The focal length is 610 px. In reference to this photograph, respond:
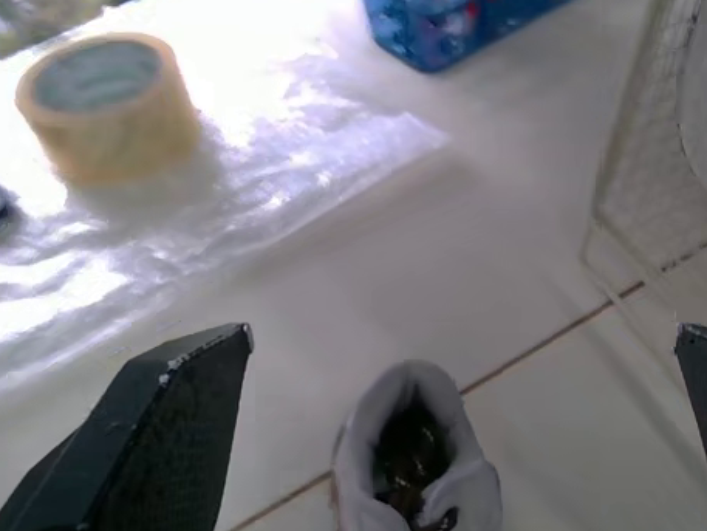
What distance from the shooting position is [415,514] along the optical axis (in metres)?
0.191

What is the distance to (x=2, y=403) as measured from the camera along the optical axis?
27.5 cm

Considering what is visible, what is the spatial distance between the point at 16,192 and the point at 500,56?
316mm

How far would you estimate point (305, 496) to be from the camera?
24.3 cm

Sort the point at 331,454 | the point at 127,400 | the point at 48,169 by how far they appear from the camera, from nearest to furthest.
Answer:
1. the point at 127,400
2. the point at 331,454
3. the point at 48,169

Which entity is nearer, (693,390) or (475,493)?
(693,390)

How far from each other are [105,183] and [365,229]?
14.6cm

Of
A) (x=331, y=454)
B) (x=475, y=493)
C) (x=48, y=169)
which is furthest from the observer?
(x=48, y=169)

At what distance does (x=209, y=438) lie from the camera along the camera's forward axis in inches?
3.21

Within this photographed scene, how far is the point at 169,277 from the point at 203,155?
0.287ft

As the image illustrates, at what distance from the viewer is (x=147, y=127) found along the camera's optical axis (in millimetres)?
334

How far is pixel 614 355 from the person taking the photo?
27.4 centimetres

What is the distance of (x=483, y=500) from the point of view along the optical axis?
183 mm

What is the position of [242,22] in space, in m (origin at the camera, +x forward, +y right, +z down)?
(0.452, -0.079, -0.173)

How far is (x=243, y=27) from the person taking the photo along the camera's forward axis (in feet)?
1.472

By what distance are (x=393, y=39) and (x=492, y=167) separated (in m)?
0.133

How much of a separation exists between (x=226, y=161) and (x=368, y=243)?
10.0cm

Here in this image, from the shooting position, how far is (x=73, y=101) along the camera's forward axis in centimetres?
34.2

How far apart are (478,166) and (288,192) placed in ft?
0.361

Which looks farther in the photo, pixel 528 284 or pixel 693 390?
pixel 528 284

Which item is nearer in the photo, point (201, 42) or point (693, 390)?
point (693, 390)

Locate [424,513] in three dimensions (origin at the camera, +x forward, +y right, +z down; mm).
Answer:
(182, 22, 76)

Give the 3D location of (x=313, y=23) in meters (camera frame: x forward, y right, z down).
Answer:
(0.451, -0.028, -0.173)
